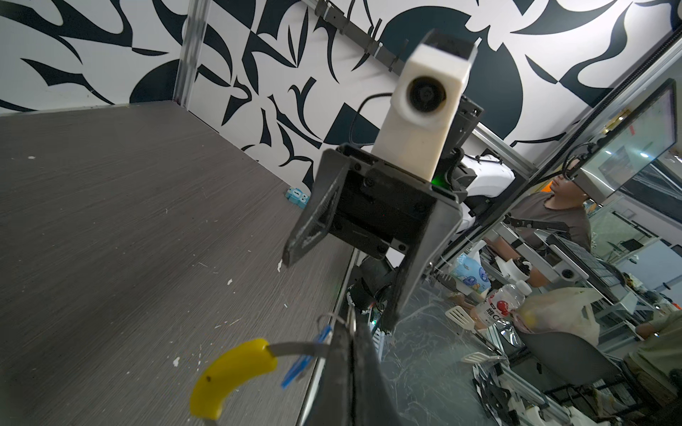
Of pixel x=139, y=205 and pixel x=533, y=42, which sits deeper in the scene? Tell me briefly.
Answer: Pixel x=533, y=42 is the farther one.
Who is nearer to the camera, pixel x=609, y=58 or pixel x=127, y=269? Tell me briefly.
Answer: The nearer one is pixel x=127, y=269.
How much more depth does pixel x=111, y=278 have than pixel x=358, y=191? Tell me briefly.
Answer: by 6.6 inches
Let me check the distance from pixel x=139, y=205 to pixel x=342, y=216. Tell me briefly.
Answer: approx 18.7 inches
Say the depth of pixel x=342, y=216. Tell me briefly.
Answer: The camera is 7.6 inches from pixel x=342, y=216.
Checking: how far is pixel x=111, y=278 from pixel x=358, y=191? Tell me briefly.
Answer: Straight line: 16.3 inches.
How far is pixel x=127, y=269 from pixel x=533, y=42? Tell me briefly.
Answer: Around 36.3 inches, point to point.
